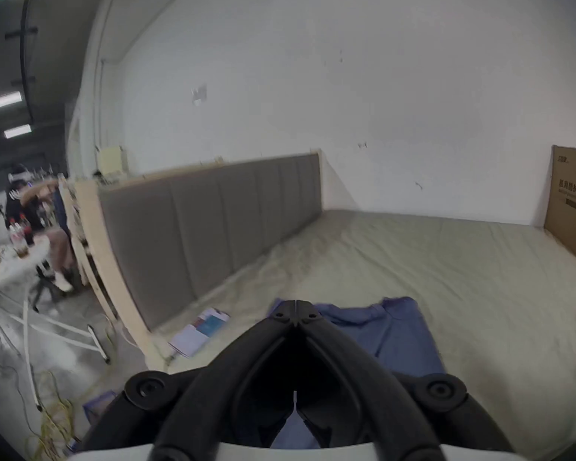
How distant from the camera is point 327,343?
0.07 metres

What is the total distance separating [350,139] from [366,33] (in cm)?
67.9

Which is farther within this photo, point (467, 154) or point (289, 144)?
point (289, 144)

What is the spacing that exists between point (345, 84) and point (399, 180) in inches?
25.11

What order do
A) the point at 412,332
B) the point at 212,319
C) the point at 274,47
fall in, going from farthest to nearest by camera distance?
the point at 274,47 → the point at 212,319 → the point at 412,332

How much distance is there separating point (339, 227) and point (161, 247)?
78.0cm

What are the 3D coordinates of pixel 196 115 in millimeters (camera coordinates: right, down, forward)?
(-826, -993, 1582)

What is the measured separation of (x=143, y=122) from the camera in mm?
2004

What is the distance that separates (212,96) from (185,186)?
1441mm

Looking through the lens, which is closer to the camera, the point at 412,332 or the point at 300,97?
the point at 412,332

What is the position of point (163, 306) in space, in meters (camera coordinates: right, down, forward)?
(-0.292, 0.184, 0.428)

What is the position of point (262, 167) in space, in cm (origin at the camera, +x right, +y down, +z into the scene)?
(-9.2, -22.0, 71.7)

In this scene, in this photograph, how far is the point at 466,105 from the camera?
0.71 meters

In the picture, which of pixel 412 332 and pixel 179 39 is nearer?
pixel 412 332

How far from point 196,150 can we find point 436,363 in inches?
80.72

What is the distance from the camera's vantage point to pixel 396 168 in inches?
40.97

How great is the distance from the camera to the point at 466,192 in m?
0.88

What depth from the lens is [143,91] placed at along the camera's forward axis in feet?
6.06

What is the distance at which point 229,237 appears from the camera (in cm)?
61.2

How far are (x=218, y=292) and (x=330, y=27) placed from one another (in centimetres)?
150.8

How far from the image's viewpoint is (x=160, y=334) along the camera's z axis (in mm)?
407

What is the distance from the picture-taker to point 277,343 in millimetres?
78

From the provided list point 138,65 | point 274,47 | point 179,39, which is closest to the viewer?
point 274,47
